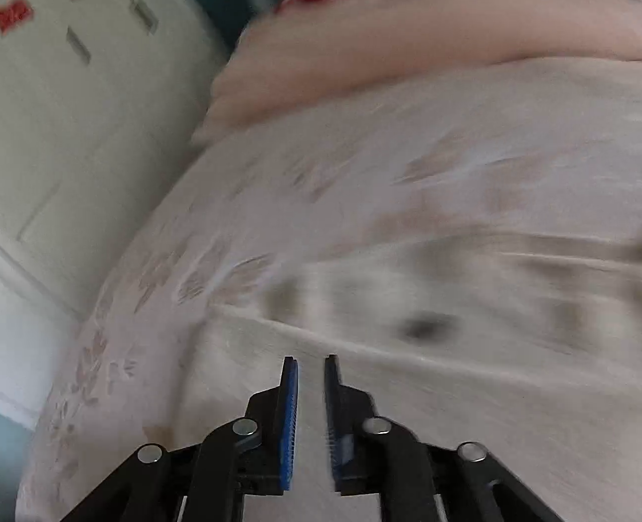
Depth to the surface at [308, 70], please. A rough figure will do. 0.53 metres
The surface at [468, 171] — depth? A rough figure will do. 0.25 metres
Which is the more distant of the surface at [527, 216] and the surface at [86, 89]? the surface at [86, 89]
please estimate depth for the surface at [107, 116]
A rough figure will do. 0.95 metres
